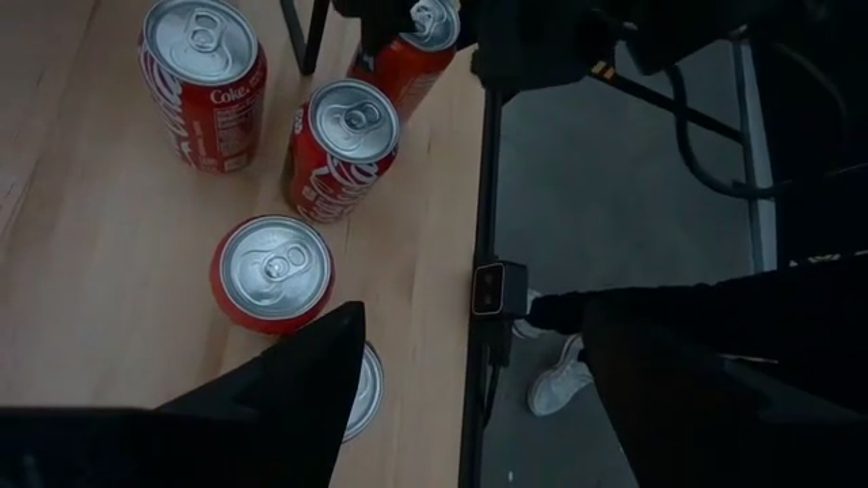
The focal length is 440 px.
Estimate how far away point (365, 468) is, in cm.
33.8
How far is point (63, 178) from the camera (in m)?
0.30
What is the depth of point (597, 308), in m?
0.10
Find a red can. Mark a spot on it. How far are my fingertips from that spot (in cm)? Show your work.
Where the fingertips would meet: at (477, 325), depth ≈ 11.0 cm
Red can: at (273, 265), depth ≈ 22.5 cm
Forward = object depth - fingertip depth = 22.5 - 11.0 = 11.5 cm
Right of the fingertips ≈ -9.4 cm
Down from the fingertips ≈ -1.0 cm
Distance = √(forward² + right² + down²) = √(11.5² + (-9.4)² + (-1.0)²) = 14.9 cm
